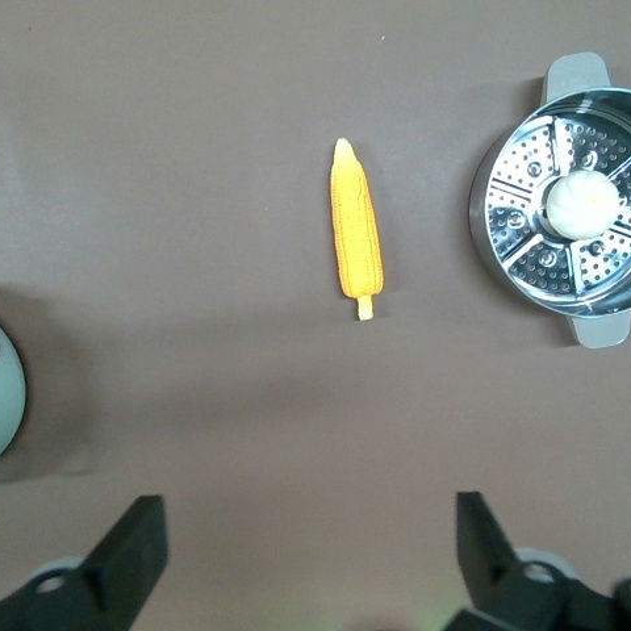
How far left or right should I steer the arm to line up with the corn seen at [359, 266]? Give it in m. 0.030 m to the right
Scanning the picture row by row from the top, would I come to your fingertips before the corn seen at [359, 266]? no
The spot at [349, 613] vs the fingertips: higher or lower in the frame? lower
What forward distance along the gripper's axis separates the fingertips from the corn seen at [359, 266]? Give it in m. approx. 0.432 m
